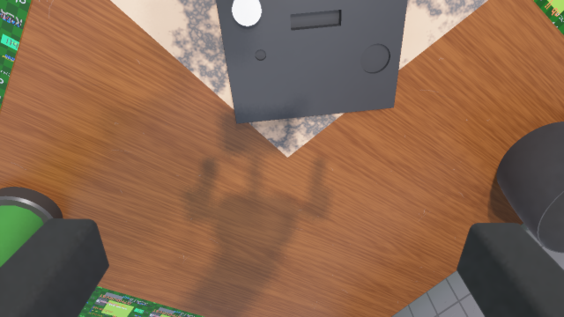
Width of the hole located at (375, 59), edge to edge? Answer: 3 centimeters
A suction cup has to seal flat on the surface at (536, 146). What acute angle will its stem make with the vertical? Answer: 81°
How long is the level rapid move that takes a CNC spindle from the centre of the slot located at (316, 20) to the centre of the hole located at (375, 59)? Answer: 7 centimeters
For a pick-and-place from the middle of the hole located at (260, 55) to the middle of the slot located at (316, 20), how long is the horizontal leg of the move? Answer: 6 centimeters
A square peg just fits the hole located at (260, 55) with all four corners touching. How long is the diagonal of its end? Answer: 1 centimeter
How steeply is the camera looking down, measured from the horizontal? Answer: 55°
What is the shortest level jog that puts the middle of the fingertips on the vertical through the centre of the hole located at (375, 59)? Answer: 12 centimeters
